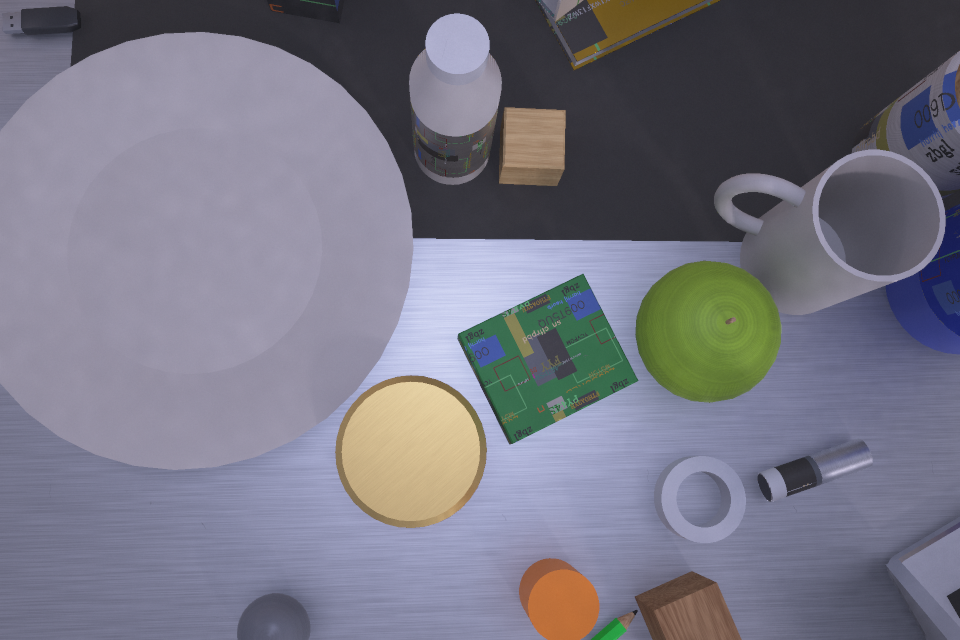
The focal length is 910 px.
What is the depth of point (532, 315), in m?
0.532
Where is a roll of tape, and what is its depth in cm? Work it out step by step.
Pixel: (727, 507)
Endpoints: (654, 499), (745, 499)
Size in the image = 745 − 654 = 91 px
Real size ≈ 5.3 cm
Distance = focal length × real size / size in the image = 910 × 5.3 / 91 = 53.0 cm
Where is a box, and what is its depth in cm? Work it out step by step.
Pixel: (546, 359)
Endpoints: (483, 390), (610, 326)
Size in the image = √((610 − 483)² + (390 − 326)²) = 142 px
Real size ≈ 8.3 cm
Distance = focal length × real size / size in the image = 910 × 8.3 / 142 = 53.2 cm
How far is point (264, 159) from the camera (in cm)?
55.9
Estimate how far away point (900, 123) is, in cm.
51.5
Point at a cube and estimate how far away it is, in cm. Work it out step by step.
Pixel: (532, 146)
Endpoints: (531, 184), (533, 109)
Size in the image = √((533 − 531)² + (184 − 109)²) = 75 px
Real size ≈ 4.5 cm
Distance = focal length × real size / size in the image = 910 × 4.5 / 75 = 54.6 cm
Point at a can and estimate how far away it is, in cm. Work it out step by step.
Pixel: (411, 451)
Endpoints: (357, 505), (464, 397)
Size in the image = √((464 − 357)² + (505 − 397)²) = 152 px
Real size ≈ 8.4 cm
Distance = focal length × real size / size in the image = 910 × 8.4 / 152 = 50.3 cm
